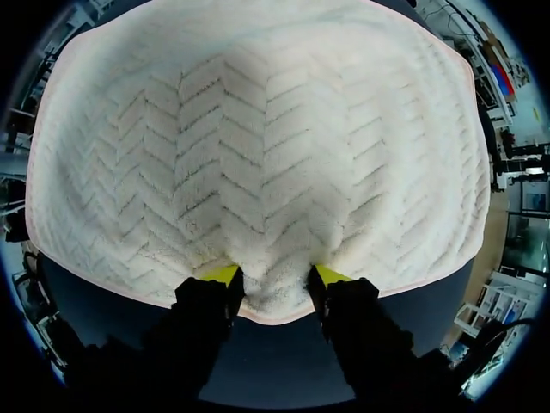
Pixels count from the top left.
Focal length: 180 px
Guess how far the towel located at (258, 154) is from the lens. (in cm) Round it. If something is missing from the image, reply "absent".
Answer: Roughly 9 cm.
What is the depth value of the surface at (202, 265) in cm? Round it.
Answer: Roughly 10 cm.
